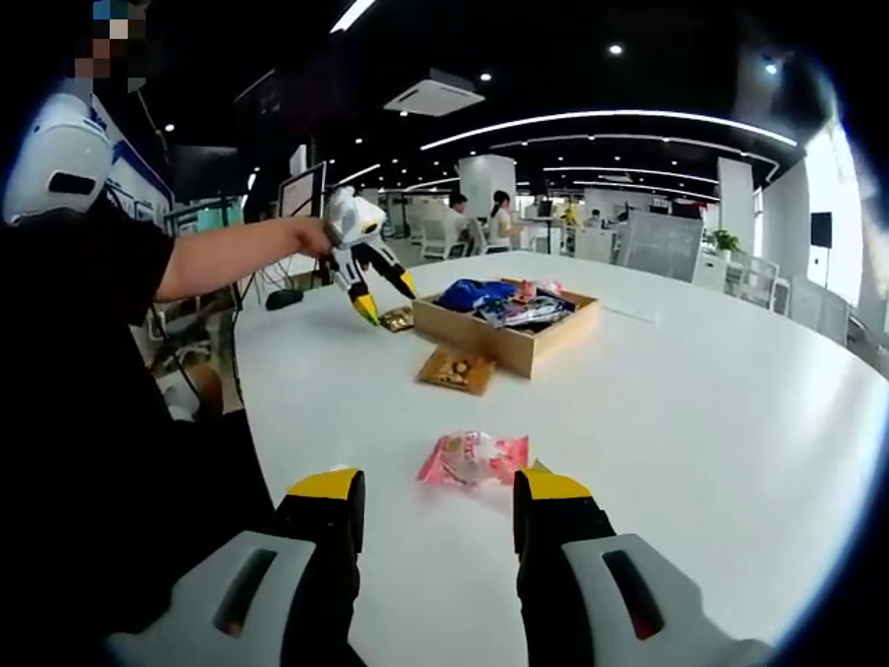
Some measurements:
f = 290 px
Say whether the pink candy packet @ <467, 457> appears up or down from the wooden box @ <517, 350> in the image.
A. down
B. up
A

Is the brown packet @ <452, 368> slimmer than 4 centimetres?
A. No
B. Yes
A

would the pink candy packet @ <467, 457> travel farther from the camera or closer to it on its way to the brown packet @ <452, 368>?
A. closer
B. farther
B

